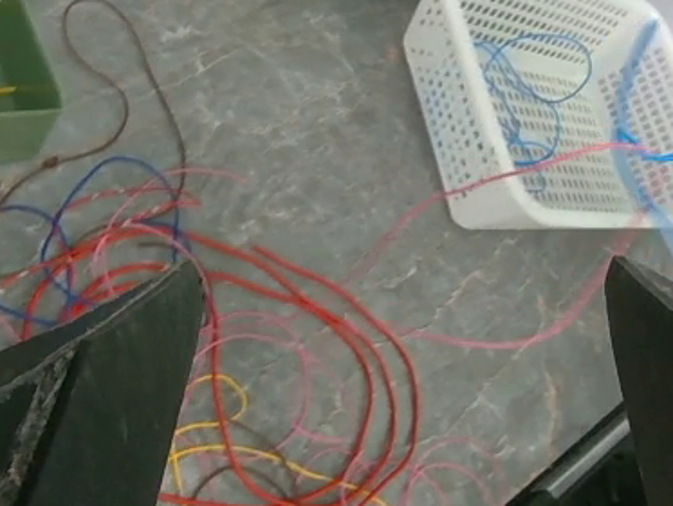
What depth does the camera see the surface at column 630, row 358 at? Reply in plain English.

It's roughly 0.13 meters from the lens.

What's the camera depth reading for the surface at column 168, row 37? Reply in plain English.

0.50 meters, roughly.

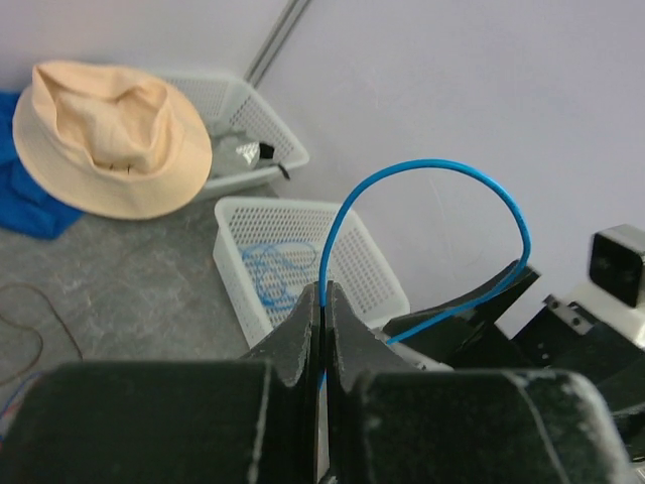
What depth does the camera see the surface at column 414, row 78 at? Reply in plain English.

It's roughly 0.72 meters from the lens.

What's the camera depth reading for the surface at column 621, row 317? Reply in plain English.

0.24 meters, roughly.

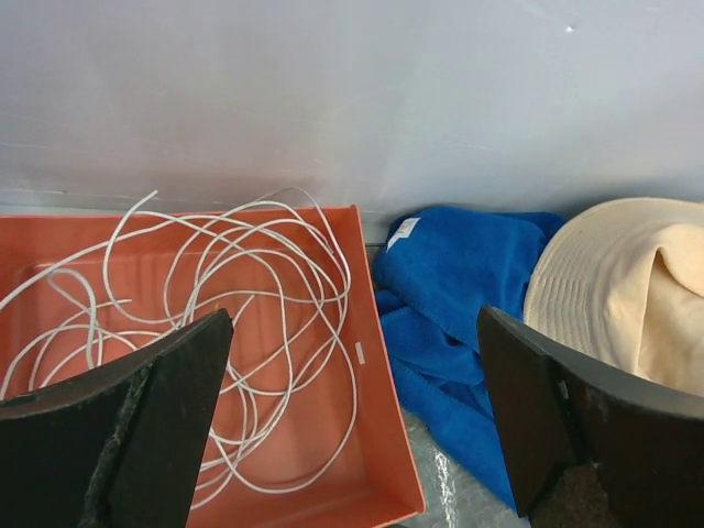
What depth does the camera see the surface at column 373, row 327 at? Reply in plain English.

It's roughly 0.26 meters from the lens.

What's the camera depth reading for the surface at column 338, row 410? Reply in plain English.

0.29 meters, roughly.

